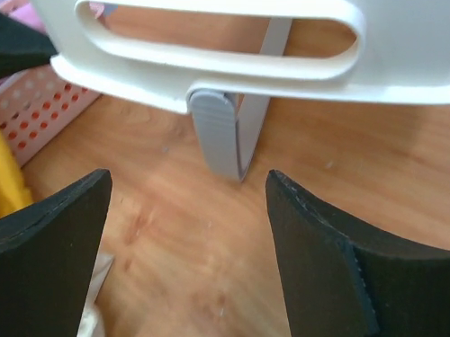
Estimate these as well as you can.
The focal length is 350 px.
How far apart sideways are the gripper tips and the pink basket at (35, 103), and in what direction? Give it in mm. 161 mm to the left.
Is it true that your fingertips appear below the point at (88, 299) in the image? No.
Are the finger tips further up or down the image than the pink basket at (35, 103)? Down.
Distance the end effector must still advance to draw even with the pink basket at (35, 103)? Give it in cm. About 17.0 cm.
